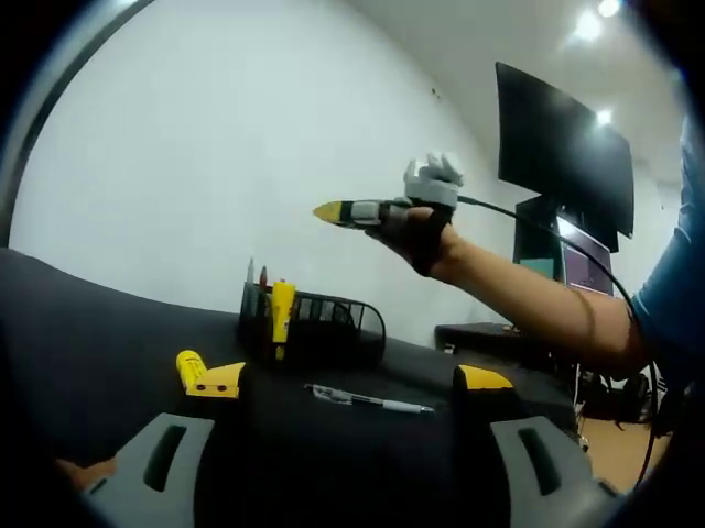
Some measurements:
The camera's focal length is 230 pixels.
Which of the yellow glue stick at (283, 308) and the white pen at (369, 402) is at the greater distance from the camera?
yellow glue stick

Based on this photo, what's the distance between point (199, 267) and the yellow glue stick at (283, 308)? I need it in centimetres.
34.9

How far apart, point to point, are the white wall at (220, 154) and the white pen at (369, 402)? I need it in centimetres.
63.1

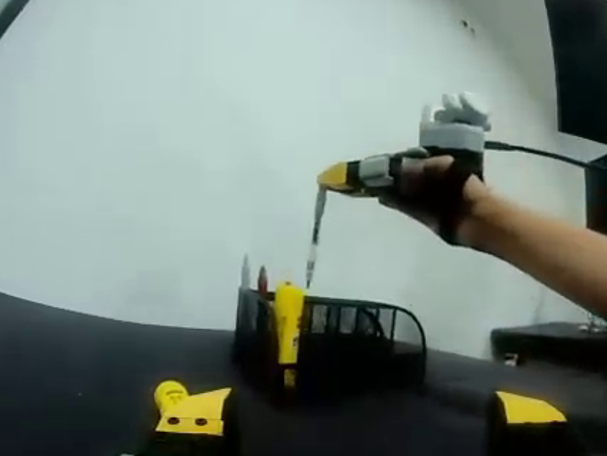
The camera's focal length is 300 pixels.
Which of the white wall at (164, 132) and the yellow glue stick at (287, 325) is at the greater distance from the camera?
white wall

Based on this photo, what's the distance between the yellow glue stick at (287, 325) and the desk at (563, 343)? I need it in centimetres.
110.4

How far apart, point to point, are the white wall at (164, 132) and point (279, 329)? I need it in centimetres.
48.1

